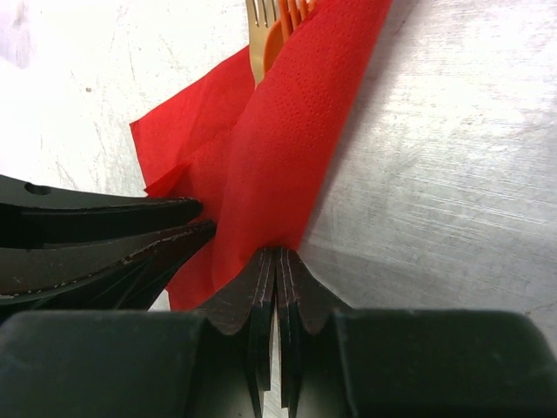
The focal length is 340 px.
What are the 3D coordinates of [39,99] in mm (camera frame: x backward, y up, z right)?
(-371, 119, -260)

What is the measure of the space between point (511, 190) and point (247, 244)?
10.1 centimetres

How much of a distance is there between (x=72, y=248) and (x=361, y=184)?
11.5 cm

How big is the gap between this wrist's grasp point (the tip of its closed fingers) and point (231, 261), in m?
0.026

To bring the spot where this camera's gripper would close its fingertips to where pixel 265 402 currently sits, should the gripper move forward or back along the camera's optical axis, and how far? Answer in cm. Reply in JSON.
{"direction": "forward", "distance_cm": 4.0}

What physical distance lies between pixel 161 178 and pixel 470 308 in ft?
0.557

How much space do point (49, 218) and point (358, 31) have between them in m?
0.138

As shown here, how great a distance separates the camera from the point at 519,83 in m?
0.095

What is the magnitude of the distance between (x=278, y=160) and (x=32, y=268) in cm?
9.5

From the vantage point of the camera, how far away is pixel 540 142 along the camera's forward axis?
0.308 ft

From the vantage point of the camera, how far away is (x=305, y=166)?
5.31 inches

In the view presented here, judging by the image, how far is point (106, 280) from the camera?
0.143 m

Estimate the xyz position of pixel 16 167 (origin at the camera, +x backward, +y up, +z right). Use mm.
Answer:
(-484, 57, -372)

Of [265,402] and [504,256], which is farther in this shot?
[265,402]

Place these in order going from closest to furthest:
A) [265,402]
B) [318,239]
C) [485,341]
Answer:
[485,341] < [318,239] < [265,402]

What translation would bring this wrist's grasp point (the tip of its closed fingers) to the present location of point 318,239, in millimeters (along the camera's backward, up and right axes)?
(0, 5, 21)

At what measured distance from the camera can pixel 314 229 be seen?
0.492 ft

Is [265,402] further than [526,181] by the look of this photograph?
Yes

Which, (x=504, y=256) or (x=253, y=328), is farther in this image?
(x=504, y=256)

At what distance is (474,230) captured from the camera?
0.108 m

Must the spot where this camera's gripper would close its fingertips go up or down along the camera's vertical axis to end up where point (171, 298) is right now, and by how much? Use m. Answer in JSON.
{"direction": "down", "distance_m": 0.041}

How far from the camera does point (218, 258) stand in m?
0.180

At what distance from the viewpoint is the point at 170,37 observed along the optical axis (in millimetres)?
199

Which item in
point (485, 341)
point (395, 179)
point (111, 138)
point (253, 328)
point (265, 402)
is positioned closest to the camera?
point (485, 341)

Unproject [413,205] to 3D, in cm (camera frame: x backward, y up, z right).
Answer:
(-12.0, 0.1, 4.8)

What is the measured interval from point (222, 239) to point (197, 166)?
0.047 meters

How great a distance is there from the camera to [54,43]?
31.9 centimetres
